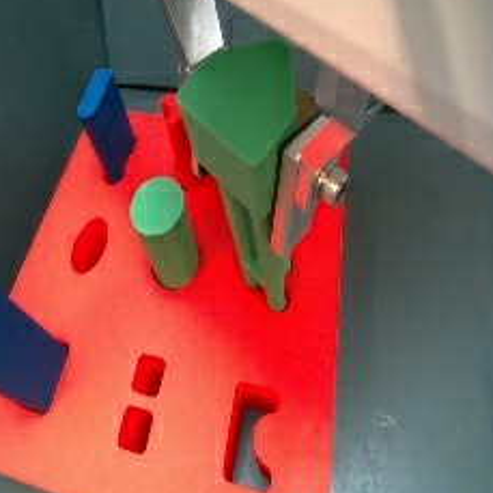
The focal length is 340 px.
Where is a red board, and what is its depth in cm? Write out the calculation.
Position in the image: (138, 429)
Endpoints: (21, 273), (333, 392)
Size in the image = √((333 − 21)² + (392 − 273)²) = 334 px
True size ≈ 22.6 cm
Depth = focal length × true size ÷ size in the image = 340 × 22.6 ÷ 334 = 23.0 cm
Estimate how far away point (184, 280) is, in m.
0.225
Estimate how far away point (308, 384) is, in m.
0.195
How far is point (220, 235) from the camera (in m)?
0.242
